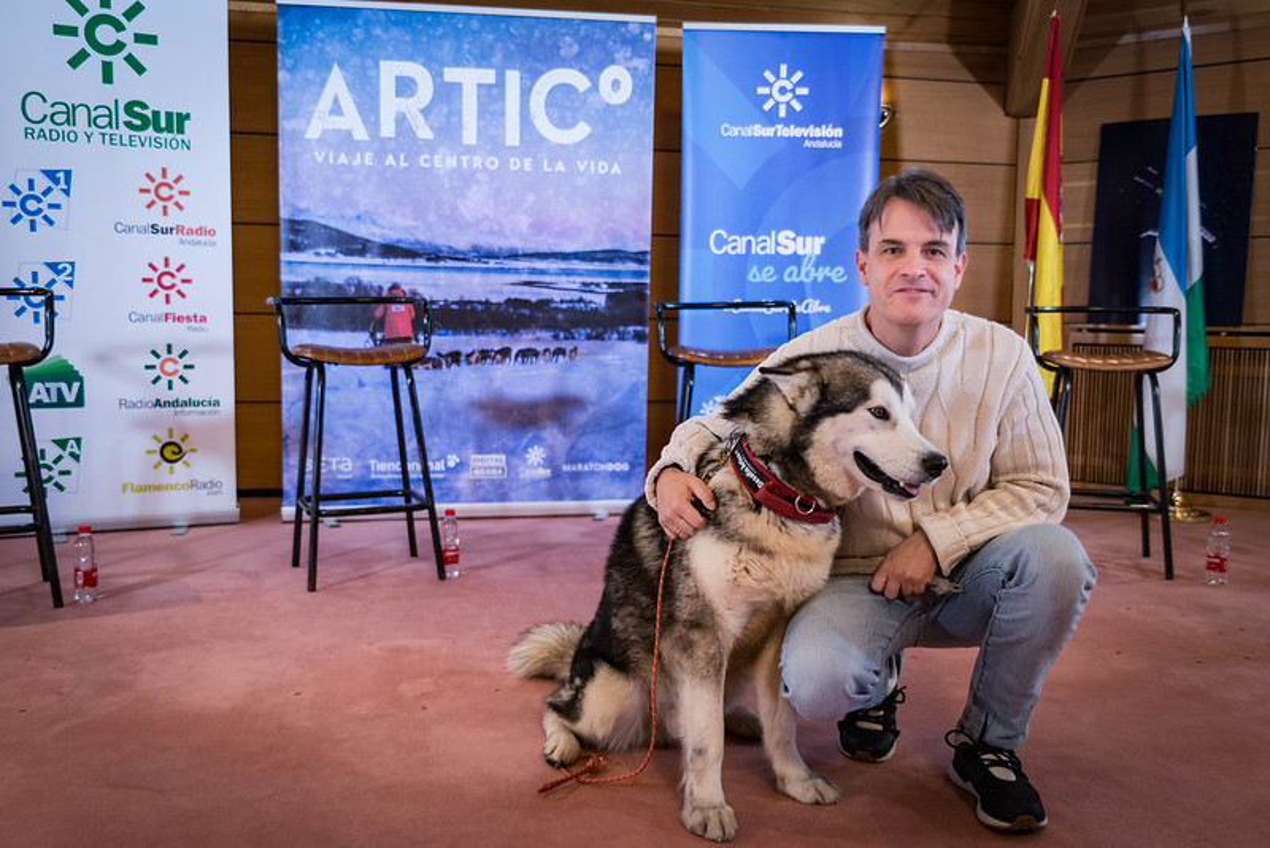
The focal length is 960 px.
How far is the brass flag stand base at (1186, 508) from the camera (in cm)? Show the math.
Endpoints: (1174, 481), (1208, 522)
True size ≈ 25.3 cm
Size in the image = √((1208 - 1174)² + (522 - 481)²) = 53 px
Depth = focal length · true size / size in the image = 960 · 25.3 / 53 = 458.3 cm
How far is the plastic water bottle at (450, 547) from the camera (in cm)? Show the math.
Endpoints: (448, 508), (451, 578)
True size ≈ 25.2 cm
Size in the image = √((451 - 448)² + (578 - 508)²) = 70 px
Depth = focal length · true size / size in the image = 960 · 25.2 / 70 = 345.6 cm
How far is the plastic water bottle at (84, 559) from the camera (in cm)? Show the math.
Endpoints: (86, 525), (85, 603)
True size ≈ 24.6 cm
Size in the image = √((86 - 85)² + (603 - 525)²) = 78 px
Depth = focal length · true size / size in the image = 960 · 24.6 / 78 = 302.8 cm
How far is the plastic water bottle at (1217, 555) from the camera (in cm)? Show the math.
Endpoints: (1220, 515), (1215, 585)
True size ≈ 24.4 cm
Size in the image = √((1220 - 1215)² + (585 - 515)²) = 70 px
Depth = focal length · true size / size in the image = 960 · 24.4 / 70 = 334.6 cm
